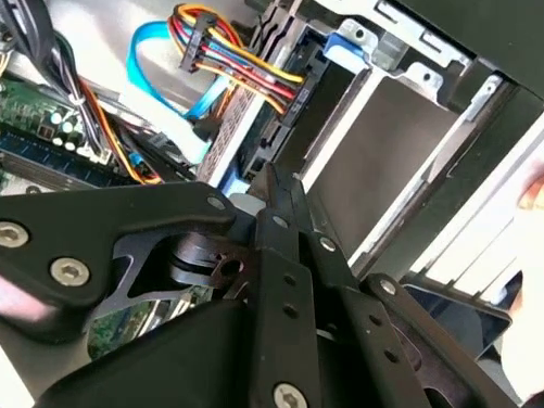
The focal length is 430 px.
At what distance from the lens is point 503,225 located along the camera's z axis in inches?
17.09

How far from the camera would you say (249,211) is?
0.417 ft

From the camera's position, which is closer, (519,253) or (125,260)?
(125,260)

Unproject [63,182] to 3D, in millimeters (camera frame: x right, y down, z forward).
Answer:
(-163, -17, 327)

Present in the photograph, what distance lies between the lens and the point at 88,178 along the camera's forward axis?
0.312 meters

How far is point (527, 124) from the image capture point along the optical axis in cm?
18.5

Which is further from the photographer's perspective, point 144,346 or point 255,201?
point 255,201

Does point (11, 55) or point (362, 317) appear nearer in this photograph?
point (362, 317)

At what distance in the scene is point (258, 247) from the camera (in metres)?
0.101

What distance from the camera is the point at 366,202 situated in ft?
0.885

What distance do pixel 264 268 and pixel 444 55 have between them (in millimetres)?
128

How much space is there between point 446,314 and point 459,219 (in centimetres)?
11.4

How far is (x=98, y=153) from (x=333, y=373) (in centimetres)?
27.1

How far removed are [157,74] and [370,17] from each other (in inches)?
7.98

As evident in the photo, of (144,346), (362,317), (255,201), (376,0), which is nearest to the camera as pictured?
(144,346)

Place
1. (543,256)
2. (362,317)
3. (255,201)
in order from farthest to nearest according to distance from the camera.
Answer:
(543,256), (255,201), (362,317)

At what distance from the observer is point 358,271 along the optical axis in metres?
0.218

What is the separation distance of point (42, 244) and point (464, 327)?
50.2 centimetres

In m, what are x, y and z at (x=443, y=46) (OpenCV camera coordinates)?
(0.066, -0.061, 0.171)

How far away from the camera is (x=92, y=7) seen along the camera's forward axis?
0.295 m

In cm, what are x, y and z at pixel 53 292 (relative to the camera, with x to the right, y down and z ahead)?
(-3.4, 1.4, 6.4)

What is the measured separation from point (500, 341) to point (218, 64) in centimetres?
49.6

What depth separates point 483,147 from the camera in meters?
0.188
